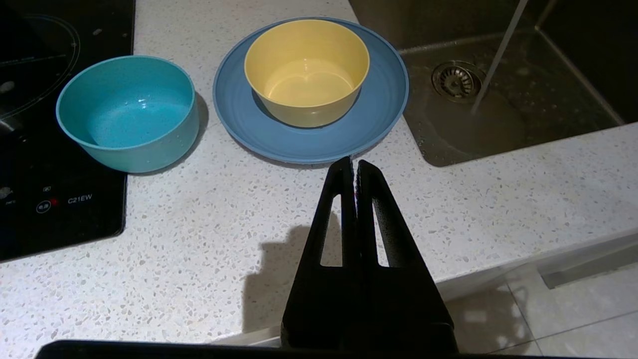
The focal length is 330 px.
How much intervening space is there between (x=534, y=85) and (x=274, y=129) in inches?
22.28

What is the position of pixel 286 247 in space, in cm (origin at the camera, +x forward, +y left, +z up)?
(29.0, 3.3, -5.5)

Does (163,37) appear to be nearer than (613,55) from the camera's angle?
Yes

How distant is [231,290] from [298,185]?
0.11 metres

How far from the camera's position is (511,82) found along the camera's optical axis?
0.65 meters

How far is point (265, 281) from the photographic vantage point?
274 mm

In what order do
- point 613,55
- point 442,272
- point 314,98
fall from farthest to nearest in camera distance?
point 613,55
point 314,98
point 442,272

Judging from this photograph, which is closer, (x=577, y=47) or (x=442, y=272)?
(x=442, y=272)

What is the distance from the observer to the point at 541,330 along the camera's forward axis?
3.032 ft

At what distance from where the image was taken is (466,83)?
650 mm

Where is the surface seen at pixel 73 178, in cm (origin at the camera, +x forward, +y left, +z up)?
(31.5, 24.6, 0.7)

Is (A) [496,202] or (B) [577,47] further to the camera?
(B) [577,47]

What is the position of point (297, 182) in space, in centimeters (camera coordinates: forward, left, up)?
(32.5, 2.6, 0.3)

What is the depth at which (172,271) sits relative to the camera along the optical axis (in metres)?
0.28

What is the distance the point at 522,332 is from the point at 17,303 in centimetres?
109.7

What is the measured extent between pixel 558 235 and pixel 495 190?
0.210 ft

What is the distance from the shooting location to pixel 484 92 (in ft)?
2.09

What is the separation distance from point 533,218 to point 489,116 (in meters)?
0.36

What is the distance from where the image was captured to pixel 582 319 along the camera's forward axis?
0.94 meters

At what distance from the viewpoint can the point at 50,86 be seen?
371 millimetres

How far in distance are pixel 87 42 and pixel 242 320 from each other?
1.329 feet

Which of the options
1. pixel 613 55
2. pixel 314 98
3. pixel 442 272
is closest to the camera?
pixel 442 272

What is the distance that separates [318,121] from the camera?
0.34 meters
